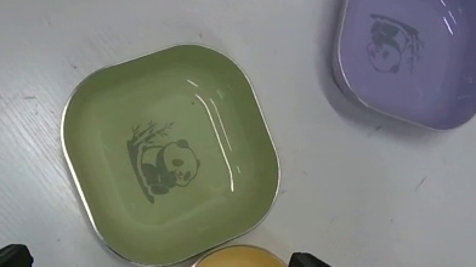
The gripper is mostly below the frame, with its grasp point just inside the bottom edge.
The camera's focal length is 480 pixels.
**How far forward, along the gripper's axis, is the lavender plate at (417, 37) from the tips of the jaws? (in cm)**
30.0 centimeters

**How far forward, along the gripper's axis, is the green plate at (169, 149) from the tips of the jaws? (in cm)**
18.1 centimeters

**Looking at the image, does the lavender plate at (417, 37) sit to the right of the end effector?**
Yes

